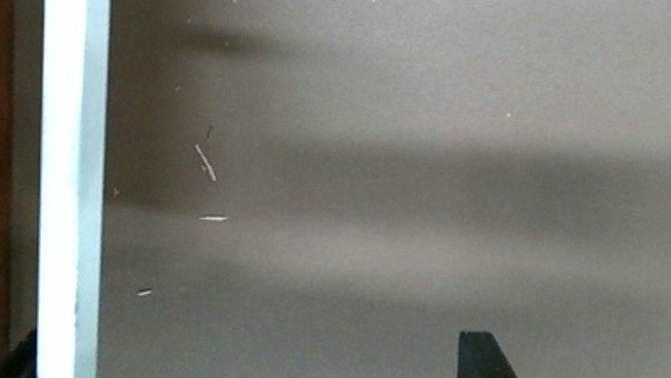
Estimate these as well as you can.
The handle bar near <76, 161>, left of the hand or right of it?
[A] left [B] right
A
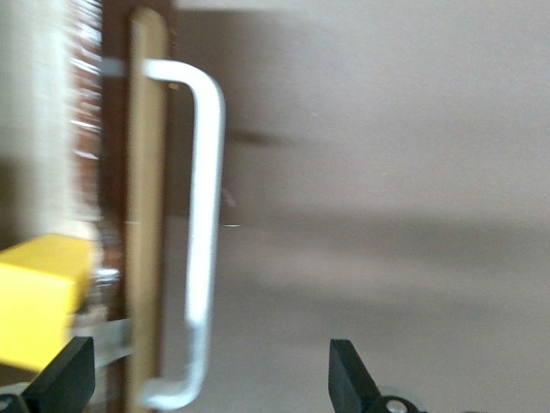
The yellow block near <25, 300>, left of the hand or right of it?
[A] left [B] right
A
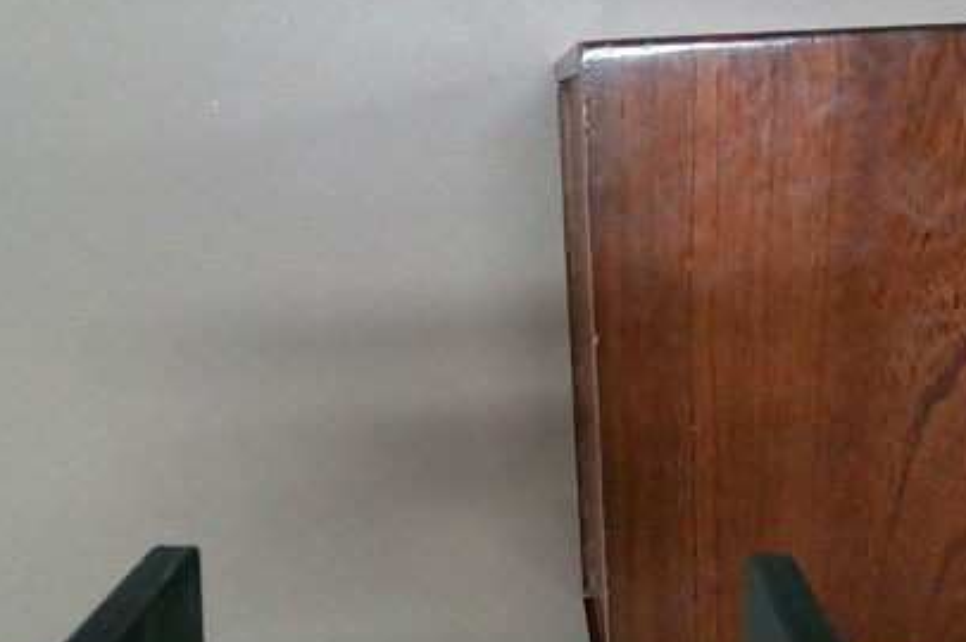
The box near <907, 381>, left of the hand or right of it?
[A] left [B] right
B
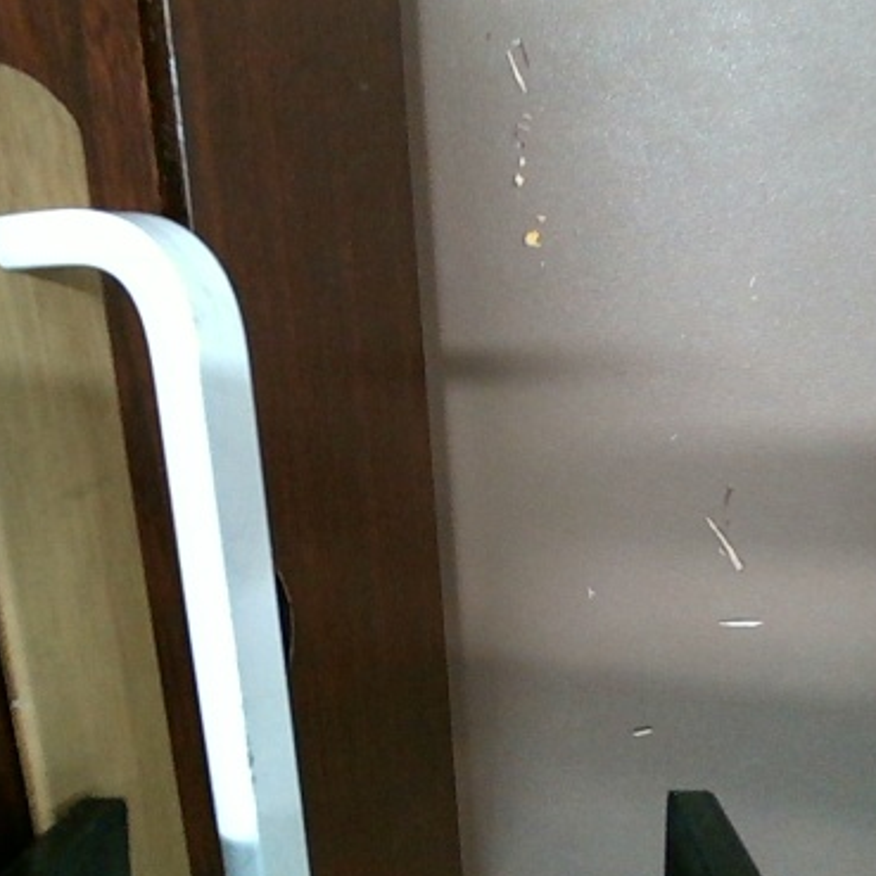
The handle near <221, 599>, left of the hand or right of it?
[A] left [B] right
A
